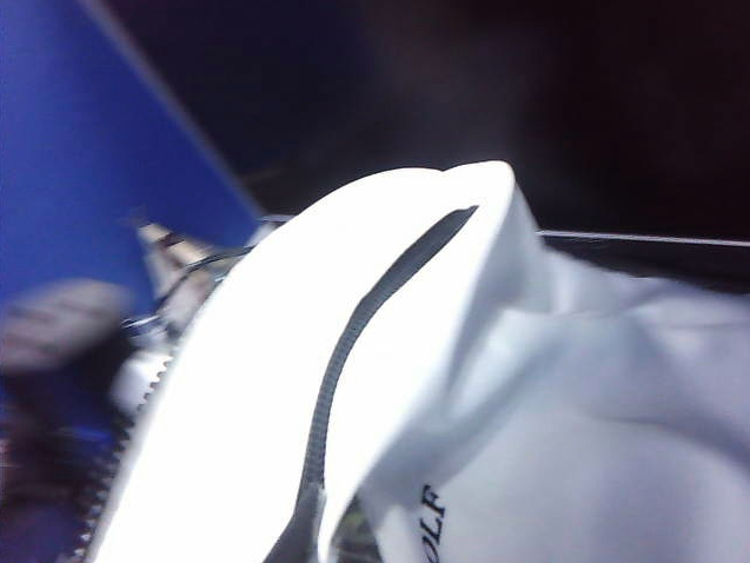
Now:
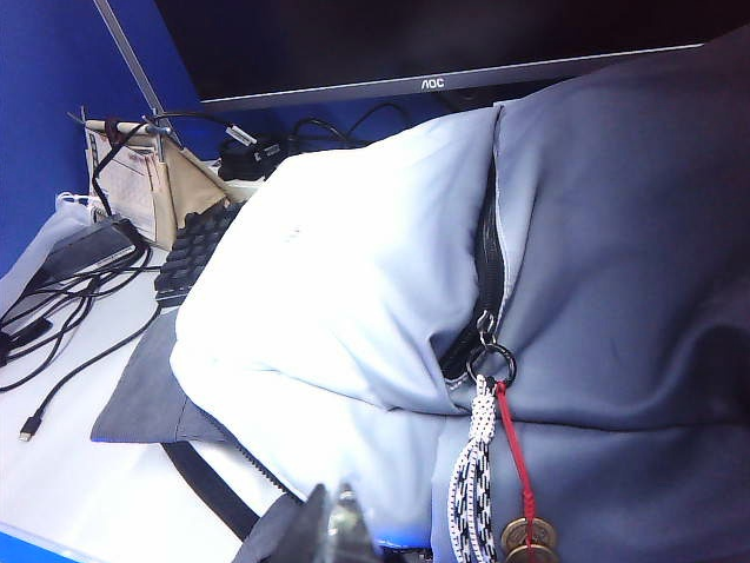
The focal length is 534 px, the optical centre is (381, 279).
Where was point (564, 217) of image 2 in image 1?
out of view
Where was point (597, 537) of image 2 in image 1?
out of view
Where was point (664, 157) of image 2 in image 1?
out of view
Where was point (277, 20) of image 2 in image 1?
[354, 163]
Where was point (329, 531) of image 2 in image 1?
moved
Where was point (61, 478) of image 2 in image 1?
out of view
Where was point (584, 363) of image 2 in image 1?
out of view
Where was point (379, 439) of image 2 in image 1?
out of view
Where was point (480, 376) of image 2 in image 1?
out of view
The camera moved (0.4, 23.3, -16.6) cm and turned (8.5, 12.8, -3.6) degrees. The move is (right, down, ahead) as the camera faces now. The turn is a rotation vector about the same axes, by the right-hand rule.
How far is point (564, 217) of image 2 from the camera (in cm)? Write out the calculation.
Match in image 1: out of view, so can't triangulate
Depth ≈ 30.4 cm
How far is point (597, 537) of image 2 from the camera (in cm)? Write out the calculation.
Match in image 1: out of view, so can't triangulate
Depth ≈ 21.4 cm
